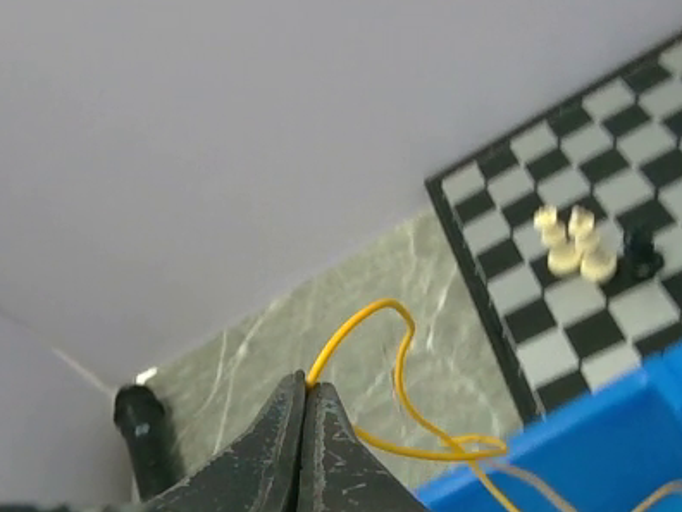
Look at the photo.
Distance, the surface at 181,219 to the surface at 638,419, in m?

About 0.449 m apart.

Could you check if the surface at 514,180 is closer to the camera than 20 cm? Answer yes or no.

No.

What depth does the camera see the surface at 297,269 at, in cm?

Looks like 70.7 cm.

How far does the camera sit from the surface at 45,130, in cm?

About 56.9 cm.

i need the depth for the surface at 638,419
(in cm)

It's roughly 33.7 cm from the lens.

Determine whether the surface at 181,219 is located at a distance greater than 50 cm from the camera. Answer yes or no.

Yes.

